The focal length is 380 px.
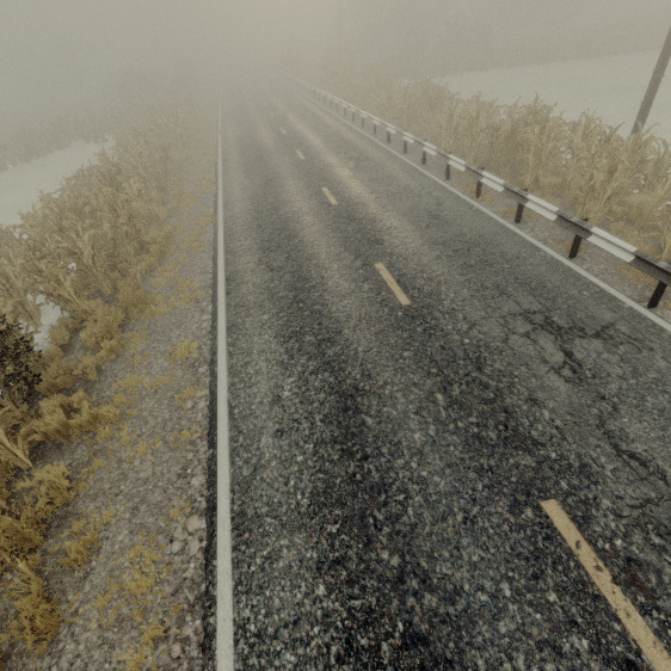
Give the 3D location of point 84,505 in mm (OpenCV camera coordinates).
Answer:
(-3469, 2341, 5060)

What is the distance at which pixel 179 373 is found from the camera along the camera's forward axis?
6.99 meters

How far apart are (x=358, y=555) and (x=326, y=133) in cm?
2044

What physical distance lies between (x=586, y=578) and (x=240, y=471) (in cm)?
394

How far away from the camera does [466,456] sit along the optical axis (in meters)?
4.79

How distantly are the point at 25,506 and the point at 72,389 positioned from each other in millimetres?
2771

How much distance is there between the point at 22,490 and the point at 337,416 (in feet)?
15.6

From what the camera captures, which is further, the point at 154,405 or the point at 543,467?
the point at 154,405

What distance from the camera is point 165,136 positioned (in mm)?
23401

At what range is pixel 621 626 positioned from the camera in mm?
3369

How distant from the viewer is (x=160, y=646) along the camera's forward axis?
12.3 ft

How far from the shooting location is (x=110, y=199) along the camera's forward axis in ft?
35.8

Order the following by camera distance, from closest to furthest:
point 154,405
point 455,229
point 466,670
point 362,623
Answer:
point 466,670 < point 362,623 < point 154,405 < point 455,229

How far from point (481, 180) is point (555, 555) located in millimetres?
9600

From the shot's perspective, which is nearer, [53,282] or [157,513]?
[157,513]

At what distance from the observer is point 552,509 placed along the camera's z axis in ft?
13.7

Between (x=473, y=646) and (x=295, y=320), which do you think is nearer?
(x=473, y=646)

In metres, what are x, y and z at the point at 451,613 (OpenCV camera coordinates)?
(1.08, 2.59, 3.56)

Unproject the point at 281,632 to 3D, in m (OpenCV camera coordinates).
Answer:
(-0.53, 2.87, 3.60)

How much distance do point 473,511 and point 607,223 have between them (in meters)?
8.74

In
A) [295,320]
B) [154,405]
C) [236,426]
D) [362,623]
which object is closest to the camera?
[362,623]
